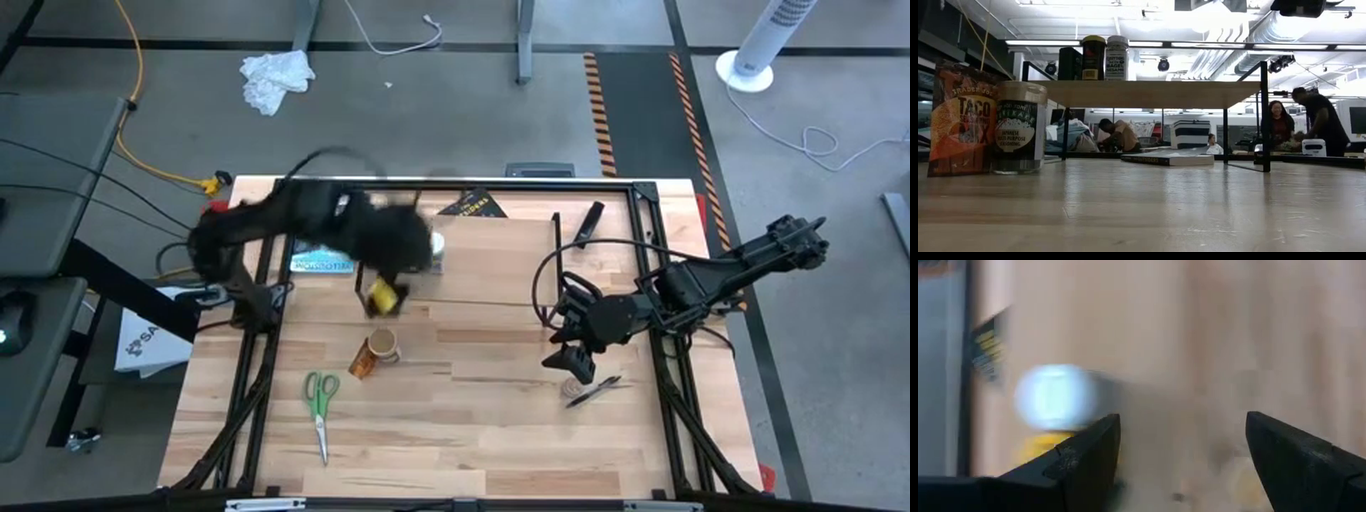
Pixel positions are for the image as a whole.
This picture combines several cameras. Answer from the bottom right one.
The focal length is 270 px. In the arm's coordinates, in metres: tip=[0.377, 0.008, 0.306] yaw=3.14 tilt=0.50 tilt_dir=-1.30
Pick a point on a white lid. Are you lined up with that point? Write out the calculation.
White lid: at (1054, 397)
Where the gripper would land: (1193, 414)
Gap right in the image ≈ -0.140 m
Gap up in the image ≈ 0.020 m
Image right, in the arm's axes = (cos(yaw), sin(yaw)) = (cos(3.14), sin(3.14)) = (-1.000, 0.002)
Image up, in the arm's axes = (-sin(yaw), cos(yaw)) = (-0.002, -1.000)
Move = gap right × image right + gap up × image up = -0.140 × (-1.000, 0.002) + 0.020 × (-0.002, -1.000) = (0.140, -0.020) m
Goal = tip + move = (0.377, 0.008) + (0.140, -0.020) = (0.517, -0.012) m
Distance to move = √(0.140² + (-0.020)²) = 0.141 m
Lined up (within 0.02 m)? 0.141 ≥ 0.02, so no
